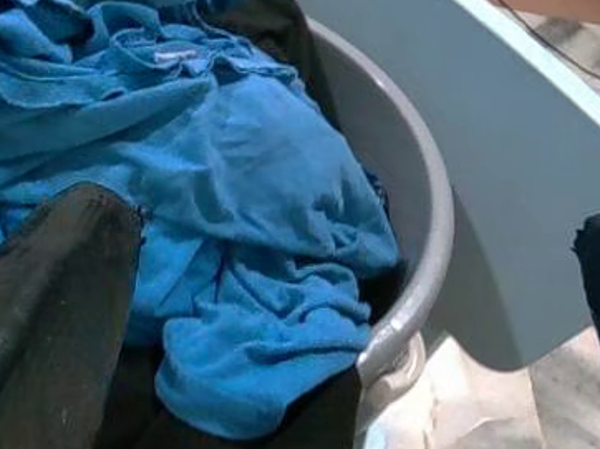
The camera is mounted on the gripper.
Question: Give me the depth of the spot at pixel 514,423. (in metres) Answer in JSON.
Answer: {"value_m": 1.026}

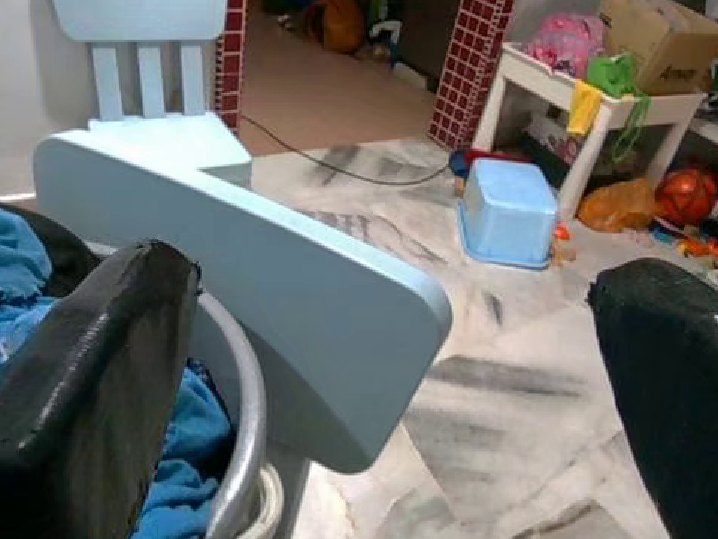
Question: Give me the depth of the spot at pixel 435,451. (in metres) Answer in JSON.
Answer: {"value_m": 1.123}

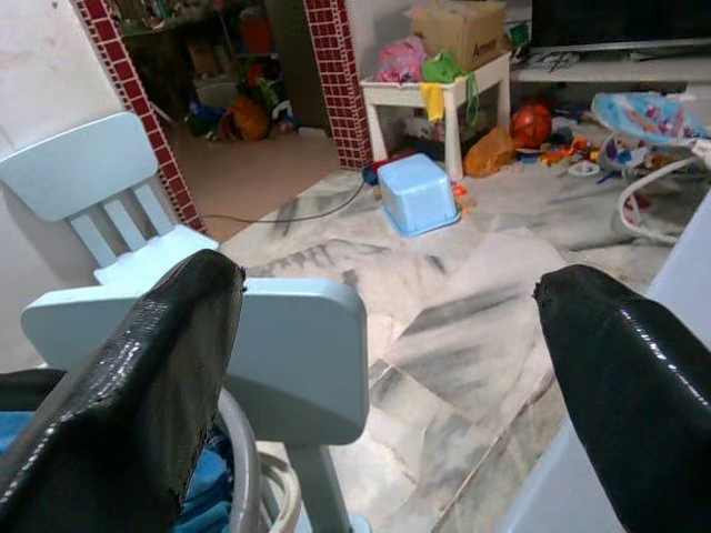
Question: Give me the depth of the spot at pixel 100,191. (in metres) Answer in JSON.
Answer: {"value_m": 1.261}

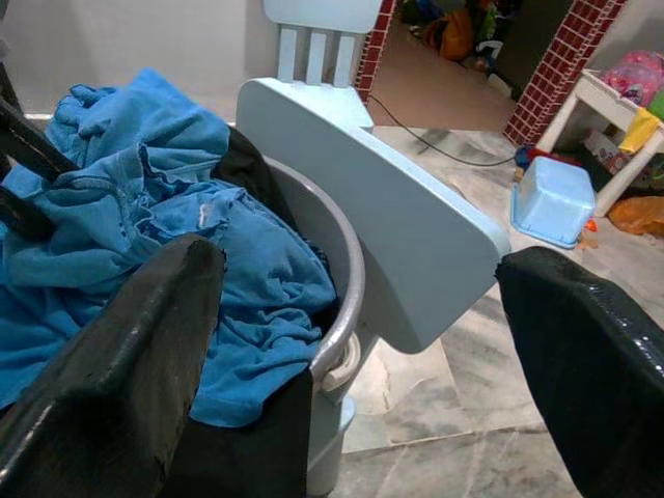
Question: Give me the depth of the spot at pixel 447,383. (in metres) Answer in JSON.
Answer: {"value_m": 1.035}

